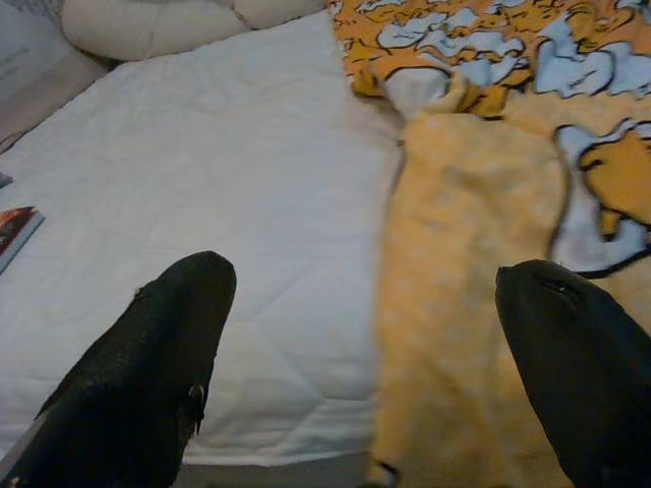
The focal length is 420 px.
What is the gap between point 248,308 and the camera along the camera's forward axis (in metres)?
0.373

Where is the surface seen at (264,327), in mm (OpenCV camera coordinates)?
(-57, 71, 360)

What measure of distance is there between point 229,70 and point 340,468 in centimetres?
84.0

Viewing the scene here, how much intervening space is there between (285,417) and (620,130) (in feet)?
1.318

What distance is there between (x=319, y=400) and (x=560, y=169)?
271mm

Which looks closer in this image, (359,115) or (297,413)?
(297,413)

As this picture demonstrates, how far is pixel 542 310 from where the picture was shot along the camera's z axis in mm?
82

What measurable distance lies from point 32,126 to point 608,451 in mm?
1190

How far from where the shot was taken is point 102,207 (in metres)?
0.556

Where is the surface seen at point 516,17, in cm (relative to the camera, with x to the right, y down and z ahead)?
(33.1, -40.9, 75.2)

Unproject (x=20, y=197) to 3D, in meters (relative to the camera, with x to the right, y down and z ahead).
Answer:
(-0.473, -0.072, 0.633)

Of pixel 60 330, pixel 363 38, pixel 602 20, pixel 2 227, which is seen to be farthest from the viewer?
pixel 363 38

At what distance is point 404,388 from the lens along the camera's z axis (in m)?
0.313

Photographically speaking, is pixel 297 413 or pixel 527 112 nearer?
pixel 297 413

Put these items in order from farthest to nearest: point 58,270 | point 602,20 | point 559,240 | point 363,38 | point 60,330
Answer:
point 363,38 > point 602,20 > point 58,270 > point 60,330 > point 559,240

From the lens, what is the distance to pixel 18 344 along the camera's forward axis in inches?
15.66

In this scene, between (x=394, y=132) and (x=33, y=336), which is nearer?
(x=33, y=336)

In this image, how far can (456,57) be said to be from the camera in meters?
0.615

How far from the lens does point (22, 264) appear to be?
1.591 ft

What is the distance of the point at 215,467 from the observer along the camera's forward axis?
369 mm

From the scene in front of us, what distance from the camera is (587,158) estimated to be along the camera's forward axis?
0.342 m

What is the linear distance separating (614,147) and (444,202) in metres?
0.162

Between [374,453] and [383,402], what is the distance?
0.148ft
